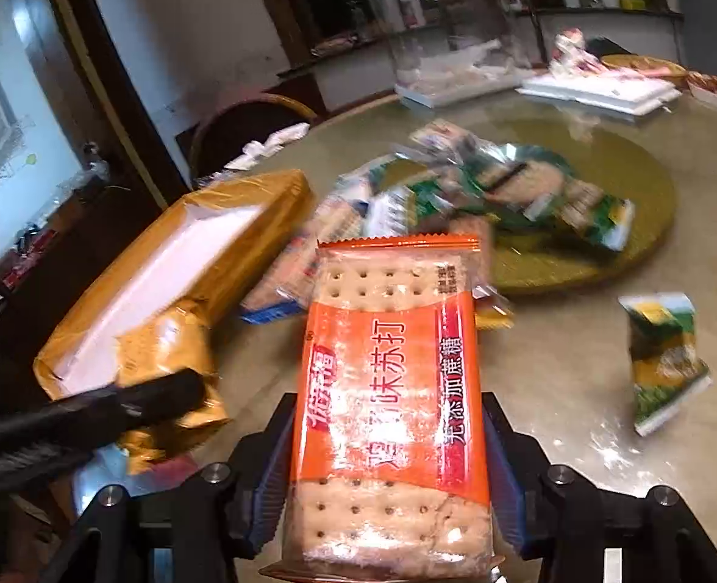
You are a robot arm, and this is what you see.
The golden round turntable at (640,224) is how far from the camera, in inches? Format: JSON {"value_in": 9}
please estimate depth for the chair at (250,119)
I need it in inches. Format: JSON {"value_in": 61}
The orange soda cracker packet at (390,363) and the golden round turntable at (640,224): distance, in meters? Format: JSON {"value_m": 0.25}
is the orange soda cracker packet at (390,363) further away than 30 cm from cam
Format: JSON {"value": false}
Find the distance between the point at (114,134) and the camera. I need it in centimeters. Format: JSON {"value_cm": 122}
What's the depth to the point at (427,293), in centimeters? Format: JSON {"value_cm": 13}
